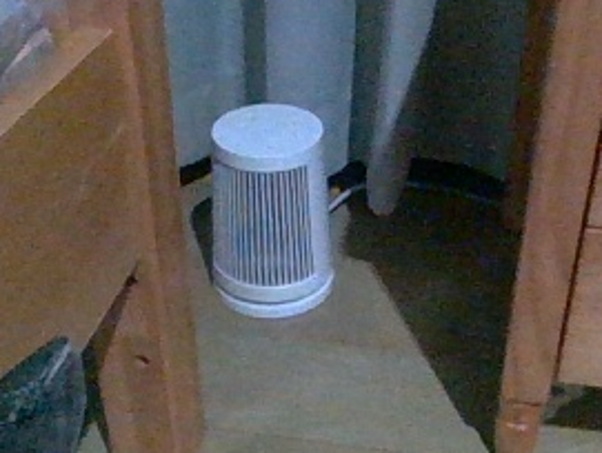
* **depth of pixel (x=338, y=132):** 0.964 m
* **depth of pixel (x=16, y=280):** 0.416 m
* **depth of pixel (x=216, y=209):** 0.917 m
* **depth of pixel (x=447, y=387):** 0.814 m
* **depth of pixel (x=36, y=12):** 0.454 m
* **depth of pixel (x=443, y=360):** 0.842 m
